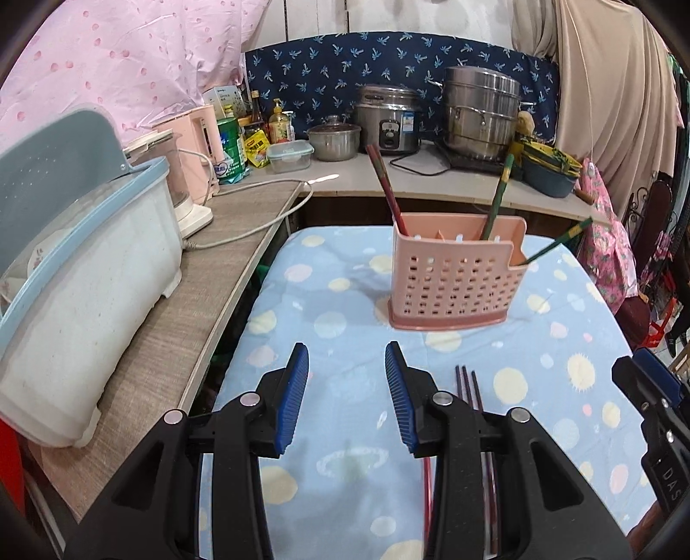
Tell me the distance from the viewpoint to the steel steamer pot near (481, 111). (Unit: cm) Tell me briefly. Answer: Estimated at 62.0 cm.
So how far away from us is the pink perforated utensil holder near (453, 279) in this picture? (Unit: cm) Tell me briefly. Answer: Around 29.5 cm.
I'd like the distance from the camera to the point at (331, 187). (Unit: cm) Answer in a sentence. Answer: It's 66.1 cm away.
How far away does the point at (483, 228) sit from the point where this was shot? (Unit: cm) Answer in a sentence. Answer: I'd say 30.7 cm.
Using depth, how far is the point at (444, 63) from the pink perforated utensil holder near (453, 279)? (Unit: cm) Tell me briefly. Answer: Around 107.1 cm.
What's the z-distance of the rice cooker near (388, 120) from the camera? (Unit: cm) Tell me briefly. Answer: Estimated at 76.8 cm.
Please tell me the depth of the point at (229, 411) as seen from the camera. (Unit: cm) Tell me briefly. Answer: About 6.8 cm from the camera.
